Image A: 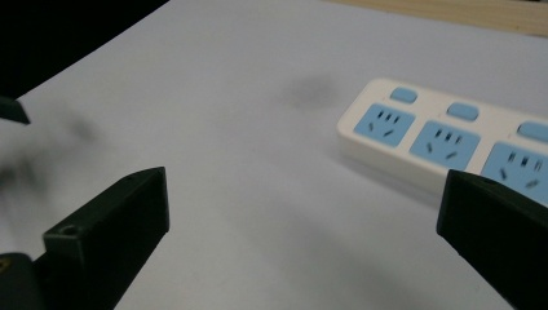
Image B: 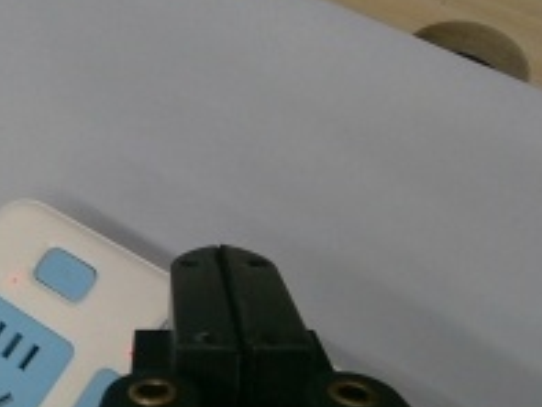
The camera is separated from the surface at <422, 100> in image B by 227 millimetres.
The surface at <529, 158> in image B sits 218 millimetres from the camera.
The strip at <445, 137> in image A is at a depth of 186 millimetres.
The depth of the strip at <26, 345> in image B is 153 millimetres.
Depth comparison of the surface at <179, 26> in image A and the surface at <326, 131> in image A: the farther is the surface at <179, 26> in image A.
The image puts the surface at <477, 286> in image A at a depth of 158 millimetres.
